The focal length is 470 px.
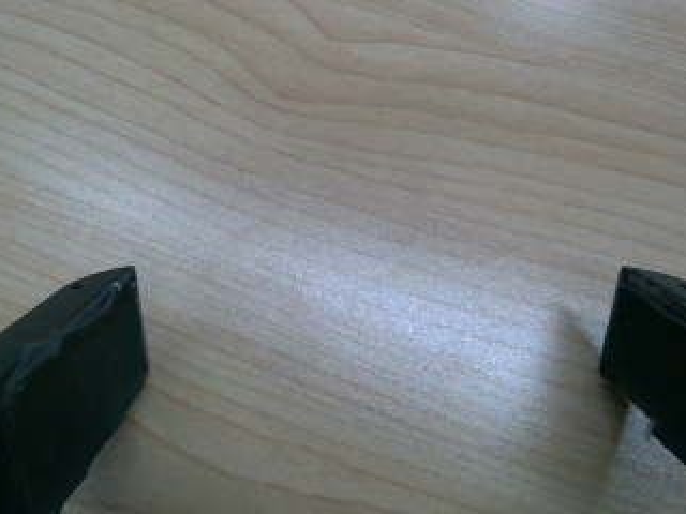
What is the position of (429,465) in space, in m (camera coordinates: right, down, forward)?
(0.017, 0.042, 0.093)

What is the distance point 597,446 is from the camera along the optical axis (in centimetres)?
9.5

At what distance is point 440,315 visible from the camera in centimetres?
10.4

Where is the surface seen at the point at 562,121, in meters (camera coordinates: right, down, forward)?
(0.058, -0.036, 0.125)

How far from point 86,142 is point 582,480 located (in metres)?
0.139

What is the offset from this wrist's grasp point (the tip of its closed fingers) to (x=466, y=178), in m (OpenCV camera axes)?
(0.025, -0.028, 0.005)

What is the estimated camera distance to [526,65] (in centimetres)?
13.2

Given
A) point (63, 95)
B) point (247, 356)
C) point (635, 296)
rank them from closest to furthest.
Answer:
point (635, 296) → point (247, 356) → point (63, 95)

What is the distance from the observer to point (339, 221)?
11.2cm

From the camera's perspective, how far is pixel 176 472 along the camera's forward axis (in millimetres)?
91

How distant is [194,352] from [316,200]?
0.149 ft

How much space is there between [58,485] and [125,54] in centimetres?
11.5

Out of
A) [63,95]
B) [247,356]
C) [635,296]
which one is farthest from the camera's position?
[63,95]

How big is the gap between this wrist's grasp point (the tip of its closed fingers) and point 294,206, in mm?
27

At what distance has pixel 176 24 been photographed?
13.5cm

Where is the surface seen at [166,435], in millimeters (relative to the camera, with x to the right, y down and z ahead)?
(-36, 36, 93)

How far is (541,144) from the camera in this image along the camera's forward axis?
121 mm

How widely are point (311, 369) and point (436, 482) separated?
0.033 m

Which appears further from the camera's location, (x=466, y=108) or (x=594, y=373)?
(x=466, y=108)

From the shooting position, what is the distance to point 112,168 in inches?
4.58

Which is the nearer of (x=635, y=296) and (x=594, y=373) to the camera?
(x=635, y=296)

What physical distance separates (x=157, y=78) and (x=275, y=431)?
0.099 metres

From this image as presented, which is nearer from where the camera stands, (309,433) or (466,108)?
(309,433)

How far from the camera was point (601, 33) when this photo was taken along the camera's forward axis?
137 mm

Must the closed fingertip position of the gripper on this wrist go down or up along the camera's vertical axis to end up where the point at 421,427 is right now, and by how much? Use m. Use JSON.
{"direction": "down", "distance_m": 0.026}

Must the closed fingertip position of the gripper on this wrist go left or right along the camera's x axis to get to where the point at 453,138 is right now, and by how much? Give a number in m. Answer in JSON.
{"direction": "right", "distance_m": 0.023}

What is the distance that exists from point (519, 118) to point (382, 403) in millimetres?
82
